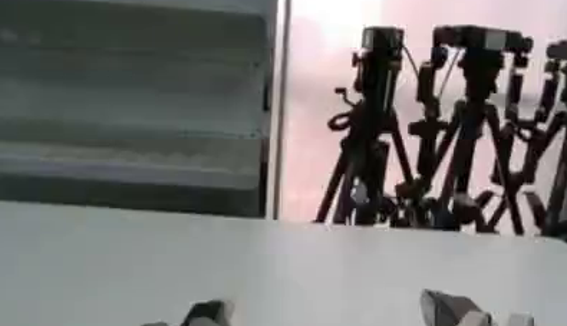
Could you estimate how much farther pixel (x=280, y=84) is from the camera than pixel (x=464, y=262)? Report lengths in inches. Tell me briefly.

I'd say 32.3 inches.

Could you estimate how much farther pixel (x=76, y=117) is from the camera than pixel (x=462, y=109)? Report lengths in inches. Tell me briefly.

I'd say 9.4 inches.

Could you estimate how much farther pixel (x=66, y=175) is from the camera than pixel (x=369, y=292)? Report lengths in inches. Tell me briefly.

I'd say 25.4 inches.

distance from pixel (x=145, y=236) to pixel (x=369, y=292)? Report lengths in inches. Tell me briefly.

Straight line: 10.0 inches.

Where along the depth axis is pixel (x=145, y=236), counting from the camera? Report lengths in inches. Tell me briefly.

20.8 inches or so.

